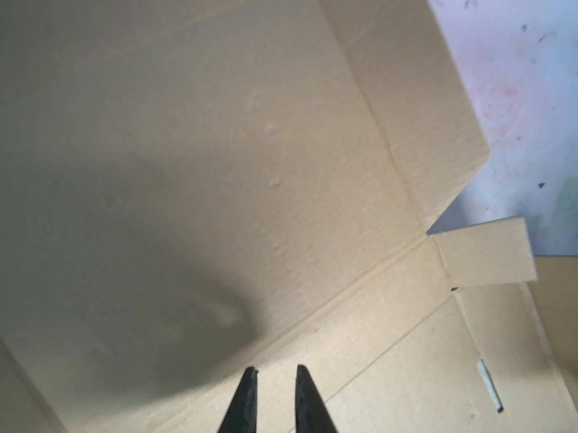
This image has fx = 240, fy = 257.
The creased brown corrugated cardboard sheet seen at x=199, y=168 is how far from the pale floral tabletop seen at x=555, y=94?
A: 24 cm
B: 15 cm
A: 24 cm
How far off is the pale floral tabletop seen at x=555, y=94 from whoever took this picture?
A: 6 cm
B: 8 cm
C: 12 cm
D: 19 cm
D: 19 cm
Which one's nearer, point x=172, y=308 or point x=538, y=313?
A: point x=172, y=308
B: point x=538, y=313
A: point x=172, y=308
what depth is point x=37, y=368 at
A: 6 cm
B: 9 cm
C: 14 cm
D: 4 cm
B: 9 cm
How far from the camera would you say point x=107, y=173 is?
A: 16 cm
B: 4 cm
C: 10 cm
D: 6 cm
C: 10 cm
Is point x=248, y=253 farther from the camera than point x=499, y=93, or is it the other way around?
A: point x=499, y=93
B: point x=248, y=253
A: point x=499, y=93
how far between point x=37, y=368 and point x=107, y=173
A: 4 cm
B: 2 cm
C: 8 cm
C: 8 cm
